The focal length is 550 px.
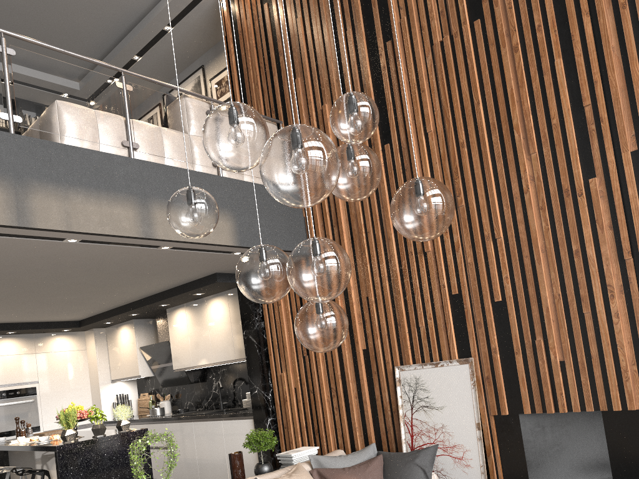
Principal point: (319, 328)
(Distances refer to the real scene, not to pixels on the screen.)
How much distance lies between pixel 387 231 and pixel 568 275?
1552mm

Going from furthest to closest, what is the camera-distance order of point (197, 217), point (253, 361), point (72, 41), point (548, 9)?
1. point (72, 41)
2. point (253, 361)
3. point (548, 9)
4. point (197, 217)

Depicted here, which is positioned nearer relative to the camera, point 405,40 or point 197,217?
point 197,217

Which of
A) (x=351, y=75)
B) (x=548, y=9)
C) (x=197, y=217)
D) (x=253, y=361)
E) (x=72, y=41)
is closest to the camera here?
(x=197, y=217)

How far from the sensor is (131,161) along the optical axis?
13.2 ft

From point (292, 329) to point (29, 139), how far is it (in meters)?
2.84

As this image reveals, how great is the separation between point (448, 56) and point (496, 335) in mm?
2178

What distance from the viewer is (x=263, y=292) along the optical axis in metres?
2.12

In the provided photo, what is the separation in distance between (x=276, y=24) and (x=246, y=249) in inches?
96.3

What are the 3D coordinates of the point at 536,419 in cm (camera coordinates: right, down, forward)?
(159, 67, 400)

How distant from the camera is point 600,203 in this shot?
3.54 meters

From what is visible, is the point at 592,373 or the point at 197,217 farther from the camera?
the point at 592,373

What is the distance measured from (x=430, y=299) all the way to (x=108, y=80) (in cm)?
297

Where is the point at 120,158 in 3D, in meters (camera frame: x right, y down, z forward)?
(-1.44, -1.23, 3.95)

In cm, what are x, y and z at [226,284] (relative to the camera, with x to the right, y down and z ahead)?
(-100, -48, 587)

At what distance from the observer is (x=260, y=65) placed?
565cm

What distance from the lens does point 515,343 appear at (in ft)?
13.0

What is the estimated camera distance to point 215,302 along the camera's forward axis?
6.45 m

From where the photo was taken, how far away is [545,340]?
12.6ft

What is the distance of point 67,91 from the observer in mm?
3813

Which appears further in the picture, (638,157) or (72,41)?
(72,41)

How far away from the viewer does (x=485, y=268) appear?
4106 mm

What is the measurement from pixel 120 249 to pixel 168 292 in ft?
6.80
